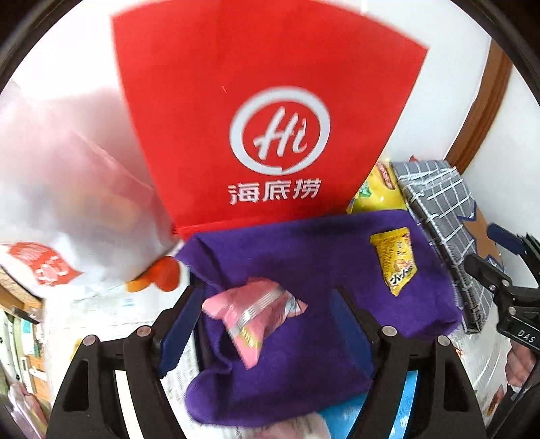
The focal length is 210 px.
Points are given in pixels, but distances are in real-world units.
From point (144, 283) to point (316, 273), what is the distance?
8.62 inches

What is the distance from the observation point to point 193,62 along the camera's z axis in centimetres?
8.7

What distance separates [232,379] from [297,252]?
6.71 inches

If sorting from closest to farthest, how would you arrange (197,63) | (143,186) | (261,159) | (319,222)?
(197,63) < (261,159) < (143,186) < (319,222)

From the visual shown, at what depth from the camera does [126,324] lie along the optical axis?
19.1 cm

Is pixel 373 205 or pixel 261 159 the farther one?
pixel 373 205

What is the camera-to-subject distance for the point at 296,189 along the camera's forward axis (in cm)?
21.1

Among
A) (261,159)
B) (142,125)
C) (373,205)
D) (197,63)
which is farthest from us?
(373,205)

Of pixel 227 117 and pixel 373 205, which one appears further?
pixel 373 205

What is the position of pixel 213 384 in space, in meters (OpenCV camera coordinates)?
(-0.048, 0.133, 0.145)

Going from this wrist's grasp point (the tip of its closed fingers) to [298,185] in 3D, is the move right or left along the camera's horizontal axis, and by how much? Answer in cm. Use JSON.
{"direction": "right", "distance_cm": 3.2}

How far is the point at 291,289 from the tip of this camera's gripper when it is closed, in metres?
0.11

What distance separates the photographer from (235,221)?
23.5cm

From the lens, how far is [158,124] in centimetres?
11.6

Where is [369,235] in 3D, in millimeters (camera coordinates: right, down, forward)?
(151, 2, 278)

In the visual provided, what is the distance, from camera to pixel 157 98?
9.9 cm

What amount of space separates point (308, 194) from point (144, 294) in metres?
0.23

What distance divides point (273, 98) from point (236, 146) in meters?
0.05

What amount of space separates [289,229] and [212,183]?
0.11 m

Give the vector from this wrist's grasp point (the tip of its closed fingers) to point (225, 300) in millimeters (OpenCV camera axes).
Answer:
(-34, 19, 32)

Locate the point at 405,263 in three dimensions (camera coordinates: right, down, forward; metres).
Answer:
(0.178, 0.036, 0.221)

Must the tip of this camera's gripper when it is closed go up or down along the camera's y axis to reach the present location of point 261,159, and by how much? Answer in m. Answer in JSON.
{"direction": "up", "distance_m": 0.099}

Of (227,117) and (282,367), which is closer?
(227,117)

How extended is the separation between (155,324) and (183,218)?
0.15 meters

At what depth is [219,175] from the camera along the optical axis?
0.577 feet

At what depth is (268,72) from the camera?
105 mm

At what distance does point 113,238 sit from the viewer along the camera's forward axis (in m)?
0.16
